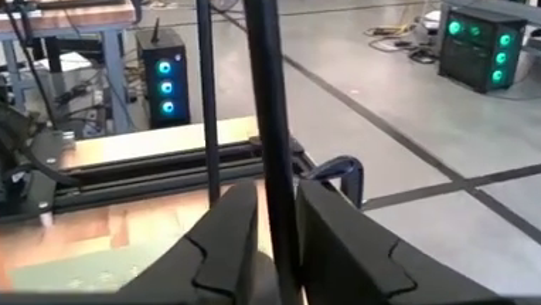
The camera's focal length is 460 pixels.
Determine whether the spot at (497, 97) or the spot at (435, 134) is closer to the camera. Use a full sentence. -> Depth-wise, of the spot at (497, 97) and the spot at (435, 134), the nearer is the spot at (435, 134).
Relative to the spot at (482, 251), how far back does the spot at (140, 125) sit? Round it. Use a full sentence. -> The distance from the camera to the spot at (140, 125) exceeds that to the spot at (482, 251) by 0.9 m.
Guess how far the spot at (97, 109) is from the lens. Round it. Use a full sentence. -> The distance from the camera to the spot at (97, 109) is 2.2 m.
